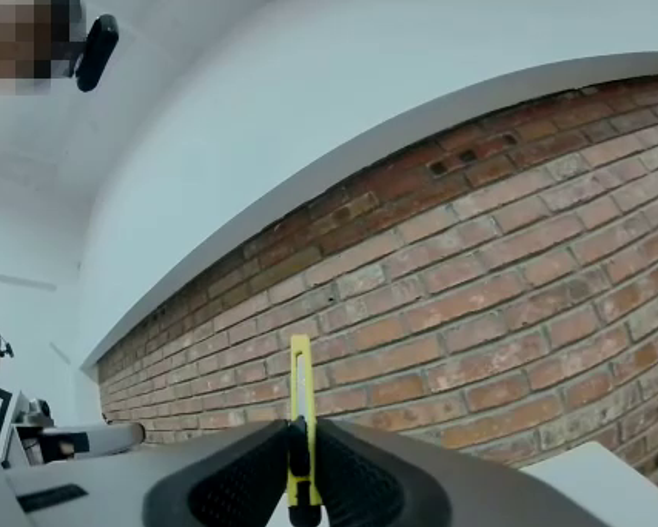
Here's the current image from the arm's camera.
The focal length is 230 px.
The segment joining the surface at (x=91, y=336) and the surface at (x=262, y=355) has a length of 1308 millimeters.
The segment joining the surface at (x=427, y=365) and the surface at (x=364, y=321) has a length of 155 millimeters.
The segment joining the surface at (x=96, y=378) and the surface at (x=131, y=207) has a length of 1374 millimeters.
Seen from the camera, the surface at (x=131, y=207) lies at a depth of 964 millimeters.
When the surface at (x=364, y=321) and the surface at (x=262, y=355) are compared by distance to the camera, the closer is the surface at (x=364, y=321).
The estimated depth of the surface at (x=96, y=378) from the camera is 1118 millimeters.
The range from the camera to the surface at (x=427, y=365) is 394 millimeters.
